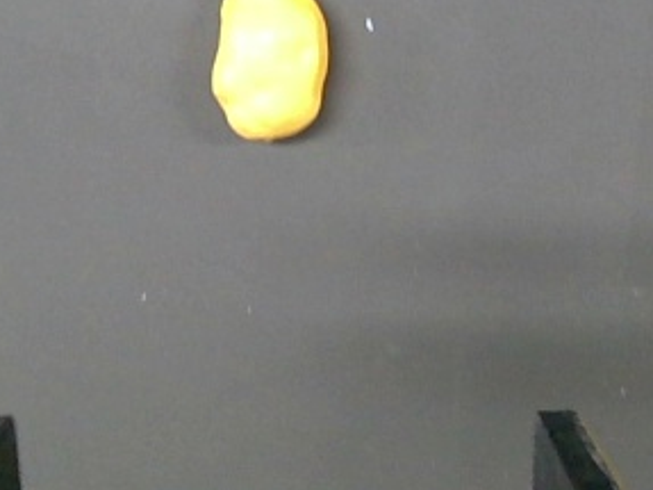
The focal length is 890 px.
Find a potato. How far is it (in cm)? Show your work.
Location: (274, 55)
Edge pixels: (216, 49), (329, 64)
Size in pixels = sqrt((329 - 216)^2 + (64 - 49)^2) = 114 px
Real size: about 6.5 cm
Distance from the camera = focal length * real size / size in pixels = 890 * 6.5 / 114 = 50.7 cm
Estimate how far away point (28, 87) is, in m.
0.536
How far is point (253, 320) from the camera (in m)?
0.554
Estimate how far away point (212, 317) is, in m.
0.554
